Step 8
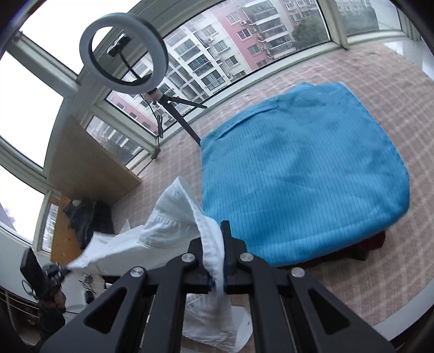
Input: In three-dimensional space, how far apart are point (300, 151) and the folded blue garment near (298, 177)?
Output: Approximately 3.6 centimetres.
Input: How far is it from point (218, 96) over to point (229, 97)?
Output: Close to 4.6 centimetres.
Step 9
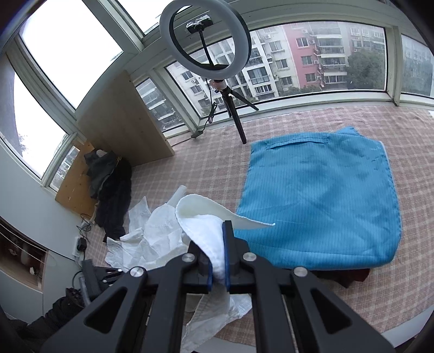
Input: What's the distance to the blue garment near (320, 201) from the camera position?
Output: Looks like 22.5 centimetres.
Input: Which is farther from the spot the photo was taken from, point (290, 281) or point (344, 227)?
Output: Point (344, 227) is the more distant one.
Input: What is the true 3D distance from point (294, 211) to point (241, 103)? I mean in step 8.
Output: It comes to 38.6 centimetres.
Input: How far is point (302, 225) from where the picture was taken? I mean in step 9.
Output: Roughly 22.3 centimetres.
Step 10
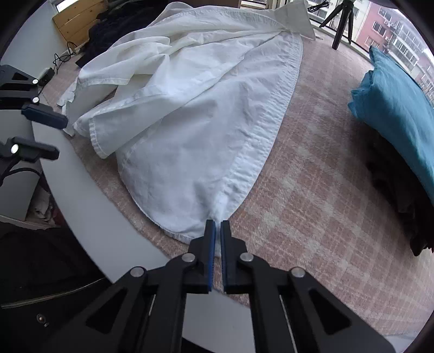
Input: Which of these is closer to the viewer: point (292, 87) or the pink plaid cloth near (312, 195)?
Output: the pink plaid cloth near (312, 195)
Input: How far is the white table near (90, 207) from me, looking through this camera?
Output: Its depth is about 12.9 centimetres.
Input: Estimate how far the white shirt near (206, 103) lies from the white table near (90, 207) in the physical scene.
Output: Somewhere around 15.5 centimetres.
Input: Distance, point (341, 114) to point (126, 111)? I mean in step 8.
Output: The distance is about 65.1 centimetres.
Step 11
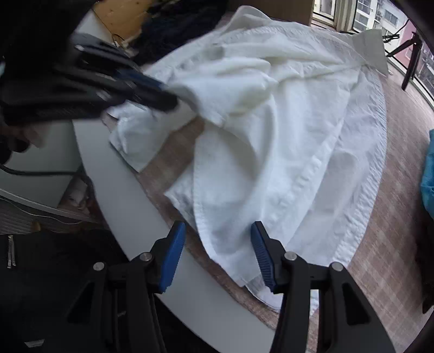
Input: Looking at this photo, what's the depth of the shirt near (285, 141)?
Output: It's 14.3 centimetres away.
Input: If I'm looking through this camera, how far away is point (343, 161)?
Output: Approximately 13.3 centimetres.
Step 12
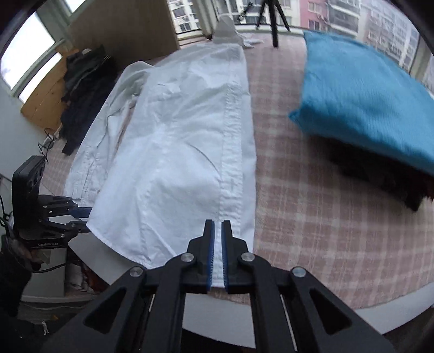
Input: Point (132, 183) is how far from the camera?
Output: 19.7 centimetres, roughly.
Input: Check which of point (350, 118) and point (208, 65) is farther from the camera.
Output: Point (208, 65) lies farther out.
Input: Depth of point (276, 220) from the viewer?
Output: Point (276, 220) sits about 17.4 centimetres away.
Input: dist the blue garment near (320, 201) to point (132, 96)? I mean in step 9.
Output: ~64.3 centimetres
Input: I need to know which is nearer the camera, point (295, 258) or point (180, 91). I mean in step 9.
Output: Should be point (295, 258).
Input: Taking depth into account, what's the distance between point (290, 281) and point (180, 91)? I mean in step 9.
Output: I'd say 65.9 centimetres.
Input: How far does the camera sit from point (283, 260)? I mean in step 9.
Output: That's 21.4 centimetres.
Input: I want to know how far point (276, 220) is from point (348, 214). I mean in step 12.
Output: Just about 9.6 centimetres.
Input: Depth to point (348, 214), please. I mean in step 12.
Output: It's roughly 15.4 centimetres from the lens.
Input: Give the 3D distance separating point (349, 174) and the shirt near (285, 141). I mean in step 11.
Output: It comes to 7.6 centimetres.
